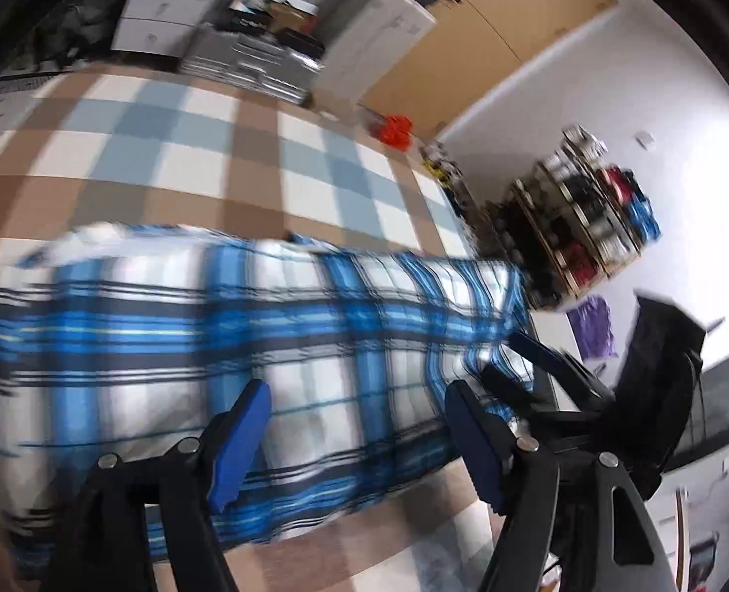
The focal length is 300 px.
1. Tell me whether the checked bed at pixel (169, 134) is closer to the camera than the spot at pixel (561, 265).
Yep.
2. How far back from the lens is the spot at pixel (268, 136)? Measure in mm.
~296 millimeters.
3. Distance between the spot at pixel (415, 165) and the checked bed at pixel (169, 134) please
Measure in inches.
~15 inches.
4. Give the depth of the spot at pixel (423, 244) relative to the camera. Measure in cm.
~38 centimeters.
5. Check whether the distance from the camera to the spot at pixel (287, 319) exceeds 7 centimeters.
Yep.
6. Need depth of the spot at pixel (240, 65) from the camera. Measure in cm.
~65 centimeters.
